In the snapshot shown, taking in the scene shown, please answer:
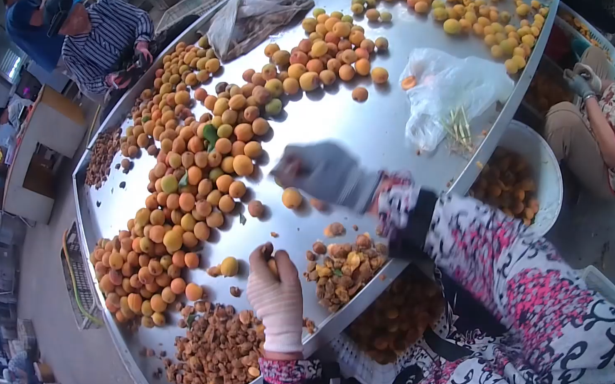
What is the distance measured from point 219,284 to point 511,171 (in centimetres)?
79.1

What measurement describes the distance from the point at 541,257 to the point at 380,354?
2.190 ft

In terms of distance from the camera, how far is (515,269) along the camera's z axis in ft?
0.615

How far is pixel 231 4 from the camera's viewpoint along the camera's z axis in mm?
662

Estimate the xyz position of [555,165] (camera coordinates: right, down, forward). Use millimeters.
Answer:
(606, -62, 398)

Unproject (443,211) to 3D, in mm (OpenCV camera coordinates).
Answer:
(150, 23, 252)

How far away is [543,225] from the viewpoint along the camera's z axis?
0.407m

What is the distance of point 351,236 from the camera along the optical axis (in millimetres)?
450

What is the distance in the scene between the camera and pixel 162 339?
490mm

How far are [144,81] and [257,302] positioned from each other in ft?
3.017

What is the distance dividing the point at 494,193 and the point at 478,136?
0.741 ft

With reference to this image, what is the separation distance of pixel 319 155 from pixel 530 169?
2.035ft

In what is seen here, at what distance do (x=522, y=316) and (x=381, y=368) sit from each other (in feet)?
2.129

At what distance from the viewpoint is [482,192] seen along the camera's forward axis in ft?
1.864

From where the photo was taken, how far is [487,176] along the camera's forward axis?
0.565 meters

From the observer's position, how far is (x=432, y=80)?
17.12 inches

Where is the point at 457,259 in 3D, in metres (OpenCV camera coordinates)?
(0.164, 0.075, 0.239)

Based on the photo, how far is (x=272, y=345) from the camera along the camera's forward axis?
0.300m
